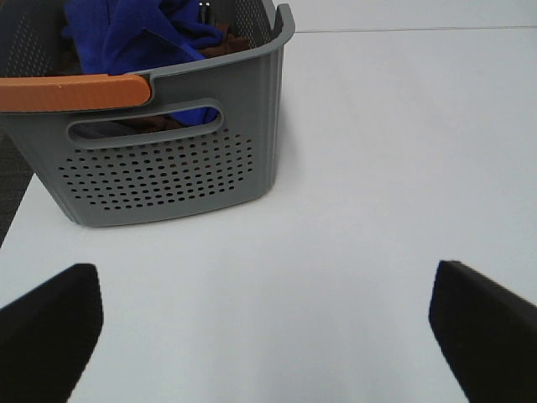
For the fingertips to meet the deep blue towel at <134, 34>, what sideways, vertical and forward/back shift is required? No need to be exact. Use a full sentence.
The TCP reaches the deep blue towel at <134, 34> after a tool-frame translation of 15 cm to the left, 6 cm up and 41 cm forward.
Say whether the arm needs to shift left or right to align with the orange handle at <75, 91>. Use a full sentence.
Compared with the jaws, the orange handle at <75, 91> is off to the left.
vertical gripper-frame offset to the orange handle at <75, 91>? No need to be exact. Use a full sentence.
For the arm to point straight at the orange handle at <75, 91>, its up/down shift in the gripper's own frame is 3 cm up.
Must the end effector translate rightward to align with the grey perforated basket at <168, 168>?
no
